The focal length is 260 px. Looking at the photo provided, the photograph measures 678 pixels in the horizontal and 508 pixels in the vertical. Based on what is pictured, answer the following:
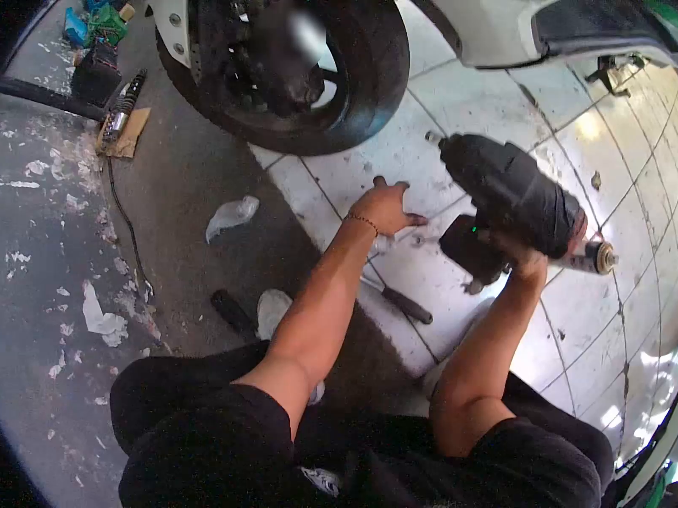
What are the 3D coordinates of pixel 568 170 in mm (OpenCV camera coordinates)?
(609, -225, 470)

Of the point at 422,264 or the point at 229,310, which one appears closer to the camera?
the point at 422,264

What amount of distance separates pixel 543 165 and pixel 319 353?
654mm

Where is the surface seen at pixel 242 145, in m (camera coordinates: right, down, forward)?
(-0.233, -0.256, 0.557)

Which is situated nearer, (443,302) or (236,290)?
(443,302)

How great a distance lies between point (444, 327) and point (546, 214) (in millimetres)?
418

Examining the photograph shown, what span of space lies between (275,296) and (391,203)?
12.38 inches

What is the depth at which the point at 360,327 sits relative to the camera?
553 millimetres

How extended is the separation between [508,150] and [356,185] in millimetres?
378

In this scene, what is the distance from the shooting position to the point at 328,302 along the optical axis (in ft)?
1.06

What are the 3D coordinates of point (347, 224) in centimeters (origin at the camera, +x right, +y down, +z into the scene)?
(1.3, -4.2, 37.2)

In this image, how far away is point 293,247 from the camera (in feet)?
1.82

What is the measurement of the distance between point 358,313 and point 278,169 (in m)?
0.37

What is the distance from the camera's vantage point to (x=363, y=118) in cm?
33.5

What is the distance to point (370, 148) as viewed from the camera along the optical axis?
20.96 inches

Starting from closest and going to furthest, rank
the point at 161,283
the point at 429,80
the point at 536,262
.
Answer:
the point at 536,262 → the point at 429,80 → the point at 161,283

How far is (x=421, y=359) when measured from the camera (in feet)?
1.78

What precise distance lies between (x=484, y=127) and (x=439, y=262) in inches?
13.38

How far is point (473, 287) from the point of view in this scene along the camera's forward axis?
0.51 m

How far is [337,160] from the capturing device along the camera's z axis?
54.0 cm

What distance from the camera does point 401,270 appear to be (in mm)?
529

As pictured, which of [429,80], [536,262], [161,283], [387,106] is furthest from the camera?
[161,283]

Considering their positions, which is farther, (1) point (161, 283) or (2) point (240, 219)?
(1) point (161, 283)
